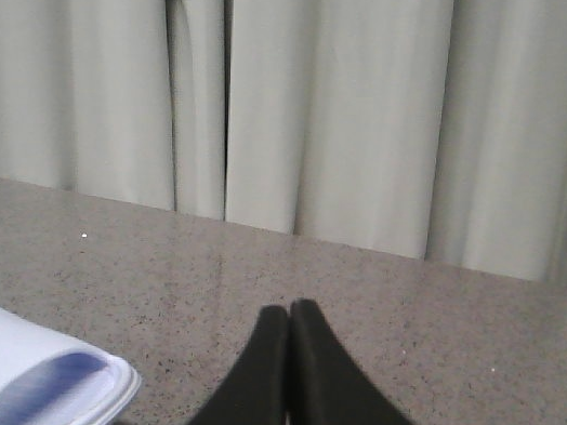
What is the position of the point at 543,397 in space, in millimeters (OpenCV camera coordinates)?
(203, 144, 419)

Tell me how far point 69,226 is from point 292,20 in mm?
363

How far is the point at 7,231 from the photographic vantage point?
0.622m

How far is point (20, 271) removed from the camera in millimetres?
537

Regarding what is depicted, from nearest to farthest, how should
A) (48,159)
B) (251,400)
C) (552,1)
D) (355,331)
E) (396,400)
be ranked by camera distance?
1. (251,400)
2. (396,400)
3. (355,331)
4. (552,1)
5. (48,159)

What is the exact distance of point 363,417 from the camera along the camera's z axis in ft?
0.235

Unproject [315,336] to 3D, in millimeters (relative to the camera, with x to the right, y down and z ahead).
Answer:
(6, 22, 96)

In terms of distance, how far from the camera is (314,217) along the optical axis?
699mm

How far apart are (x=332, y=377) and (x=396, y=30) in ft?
1.833

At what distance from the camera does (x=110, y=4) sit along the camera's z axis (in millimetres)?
674

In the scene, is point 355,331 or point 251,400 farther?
point 355,331

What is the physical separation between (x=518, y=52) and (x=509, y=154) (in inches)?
4.26

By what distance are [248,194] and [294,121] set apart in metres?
0.113

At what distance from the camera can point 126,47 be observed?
677 millimetres

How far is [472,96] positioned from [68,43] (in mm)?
537

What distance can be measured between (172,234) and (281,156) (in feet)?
0.543

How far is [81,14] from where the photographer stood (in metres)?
0.712

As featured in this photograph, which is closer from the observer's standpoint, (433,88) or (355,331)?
(355,331)

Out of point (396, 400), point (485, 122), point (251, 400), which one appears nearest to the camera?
point (251, 400)

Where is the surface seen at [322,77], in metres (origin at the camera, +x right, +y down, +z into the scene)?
(0.049, -0.167, 0.648)

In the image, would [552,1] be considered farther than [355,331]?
Yes

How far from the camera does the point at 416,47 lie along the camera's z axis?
1.876ft

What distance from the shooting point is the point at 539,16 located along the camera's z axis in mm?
537
